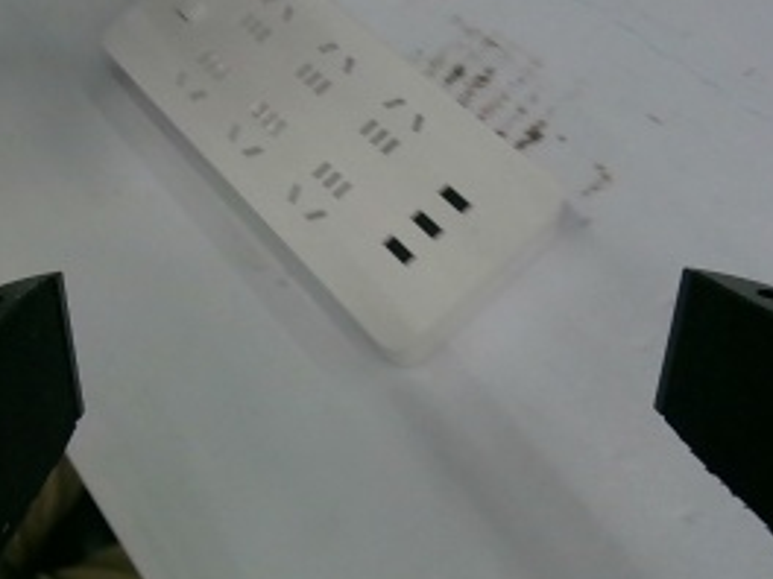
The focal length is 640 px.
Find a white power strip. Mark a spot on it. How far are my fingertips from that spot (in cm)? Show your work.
Where the fingertips would meet: pixel (354, 334), depth: about 11.2 cm
White power strip: pixel (402, 200), depth: about 23.8 cm
Forward = object depth - fingertip depth = 23.8 - 11.2 = 12.6 cm
Right of the fingertips: about 2.8 cm
Down from the fingertips: about -4.3 cm
Straight-line distance = sqrt(forward^2 + right^2 + down^2) = sqrt(12.6^2 + 2.8^2 + (-4.3)^2) = 13.6 cm
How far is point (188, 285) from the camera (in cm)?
28.5
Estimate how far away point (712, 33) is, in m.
0.255
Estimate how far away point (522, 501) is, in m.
0.224
